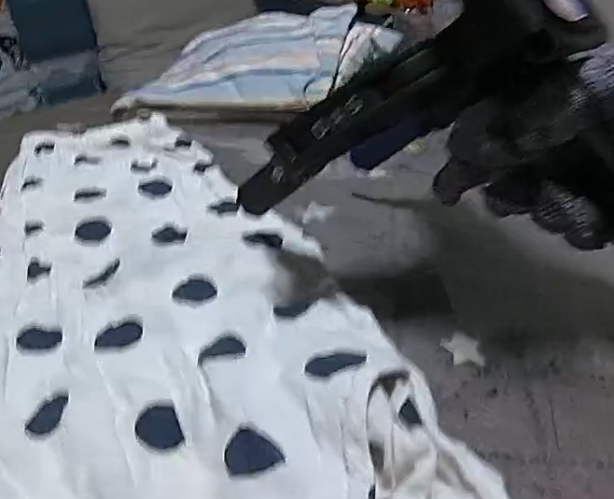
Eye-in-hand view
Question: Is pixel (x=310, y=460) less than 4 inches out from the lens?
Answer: Nope

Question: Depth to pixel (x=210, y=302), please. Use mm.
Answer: 311 millimeters

